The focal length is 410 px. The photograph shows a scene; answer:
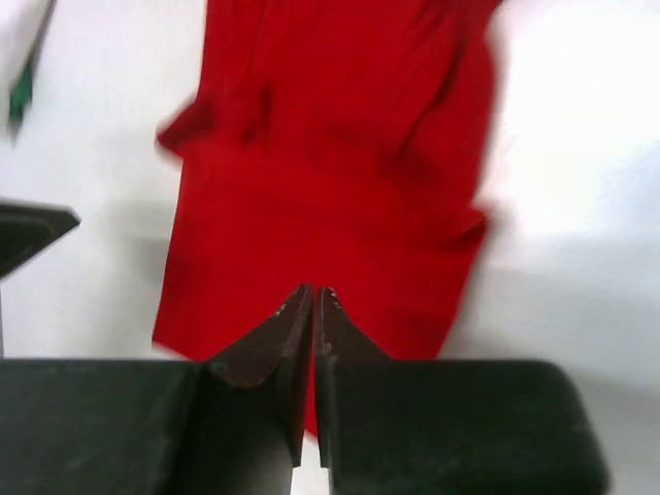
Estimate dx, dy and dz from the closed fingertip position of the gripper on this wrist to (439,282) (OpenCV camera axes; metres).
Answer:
(0.065, -0.001, 0.066)

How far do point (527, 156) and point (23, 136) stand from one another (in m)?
0.623

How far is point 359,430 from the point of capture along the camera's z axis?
32 millimetres

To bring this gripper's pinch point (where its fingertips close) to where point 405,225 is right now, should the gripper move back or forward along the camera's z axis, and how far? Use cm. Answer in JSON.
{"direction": "forward", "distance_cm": 7.4}

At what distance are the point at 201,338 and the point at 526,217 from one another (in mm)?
267

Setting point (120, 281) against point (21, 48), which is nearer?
point (120, 281)

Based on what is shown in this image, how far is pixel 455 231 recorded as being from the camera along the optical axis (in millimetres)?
208

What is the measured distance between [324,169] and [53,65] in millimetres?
423

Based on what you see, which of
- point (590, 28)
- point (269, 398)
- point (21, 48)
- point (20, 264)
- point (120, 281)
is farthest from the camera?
point (21, 48)

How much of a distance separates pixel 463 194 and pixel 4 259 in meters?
0.276

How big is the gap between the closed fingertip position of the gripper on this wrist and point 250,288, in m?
0.161

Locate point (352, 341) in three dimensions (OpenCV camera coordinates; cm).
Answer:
(0.5, 2.1, 9.5)

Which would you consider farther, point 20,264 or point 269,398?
point 20,264

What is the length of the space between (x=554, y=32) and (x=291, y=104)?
0.150 meters

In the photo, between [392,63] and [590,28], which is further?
[392,63]

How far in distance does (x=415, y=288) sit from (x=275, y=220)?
110 mm

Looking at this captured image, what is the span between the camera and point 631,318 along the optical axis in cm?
16.9

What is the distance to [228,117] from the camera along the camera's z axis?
29.4cm

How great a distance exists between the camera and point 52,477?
0.029 m

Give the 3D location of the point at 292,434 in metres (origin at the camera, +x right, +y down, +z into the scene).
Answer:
(-0.010, 0.047, 0.104)

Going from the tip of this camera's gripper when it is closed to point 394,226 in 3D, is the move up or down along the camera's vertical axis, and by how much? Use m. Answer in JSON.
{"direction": "up", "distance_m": 0.032}

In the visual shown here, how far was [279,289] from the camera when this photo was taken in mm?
283

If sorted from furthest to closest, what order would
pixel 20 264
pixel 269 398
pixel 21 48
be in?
pixel 21 48 → pixel 20 264 → pixel 269 398

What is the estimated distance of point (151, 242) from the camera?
0.375 m

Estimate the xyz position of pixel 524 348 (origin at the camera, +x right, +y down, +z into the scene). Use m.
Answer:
(0.094, 0.046, 0.194)

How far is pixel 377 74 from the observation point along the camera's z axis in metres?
0.223

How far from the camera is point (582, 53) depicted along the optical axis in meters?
0.171
